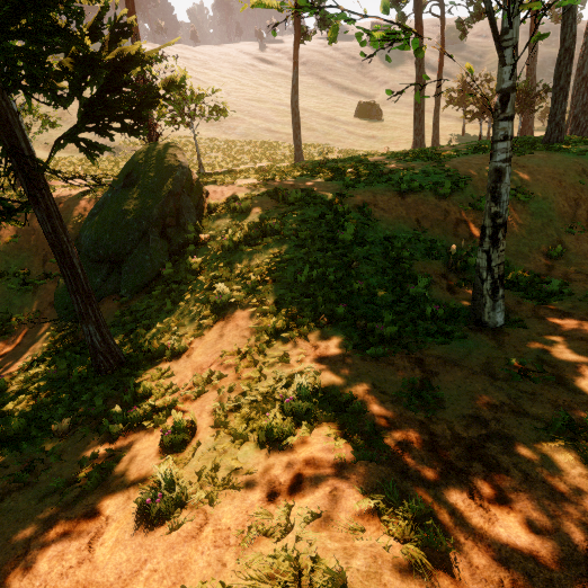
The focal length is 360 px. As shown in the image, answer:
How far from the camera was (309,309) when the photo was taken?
8.02m

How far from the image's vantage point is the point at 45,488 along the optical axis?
4795mm

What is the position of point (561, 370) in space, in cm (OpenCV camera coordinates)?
(447, 129, 612)

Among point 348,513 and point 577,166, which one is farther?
point 577,166

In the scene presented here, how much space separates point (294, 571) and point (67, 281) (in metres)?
7.21

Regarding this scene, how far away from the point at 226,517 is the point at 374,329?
16.0ft

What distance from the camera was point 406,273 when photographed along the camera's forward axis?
10.1 metres

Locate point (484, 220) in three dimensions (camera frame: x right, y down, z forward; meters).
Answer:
(3.74, -1.43, 7.29)

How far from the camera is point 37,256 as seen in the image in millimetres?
12271

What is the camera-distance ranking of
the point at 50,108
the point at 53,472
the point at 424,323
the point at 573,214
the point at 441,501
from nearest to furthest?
the point at 441,501
the point at 53,472
the point at 424,323
the point at 573,214
the point at 50,108

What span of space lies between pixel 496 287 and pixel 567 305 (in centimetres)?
247

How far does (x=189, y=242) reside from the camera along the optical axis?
11.8 meters

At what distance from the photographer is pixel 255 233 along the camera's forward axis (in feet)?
35.8

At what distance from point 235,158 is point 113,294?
887 inches

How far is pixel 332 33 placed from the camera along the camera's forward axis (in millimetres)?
7474

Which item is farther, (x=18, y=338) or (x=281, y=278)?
(x=18, y=338)

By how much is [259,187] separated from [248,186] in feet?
1.68

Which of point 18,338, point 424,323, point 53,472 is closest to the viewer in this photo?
point 53,472

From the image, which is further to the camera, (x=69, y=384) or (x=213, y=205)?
(x=213, y=205)

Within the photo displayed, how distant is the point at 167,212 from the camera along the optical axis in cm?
1136

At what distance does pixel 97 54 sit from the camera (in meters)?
7.61

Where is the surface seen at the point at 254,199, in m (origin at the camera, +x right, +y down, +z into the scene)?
(-1.45, -3.33, 13.00)

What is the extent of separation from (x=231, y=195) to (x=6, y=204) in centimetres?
736
